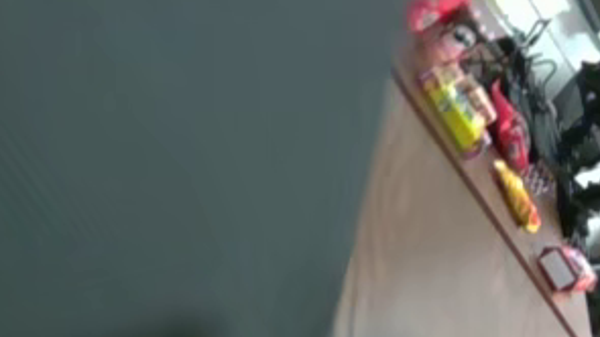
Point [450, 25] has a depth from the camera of 116.0 centimetres.
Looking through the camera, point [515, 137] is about 118.8 centimetres away.
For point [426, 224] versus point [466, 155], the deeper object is point [466, 155].
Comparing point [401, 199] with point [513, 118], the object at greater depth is point [513, 118].
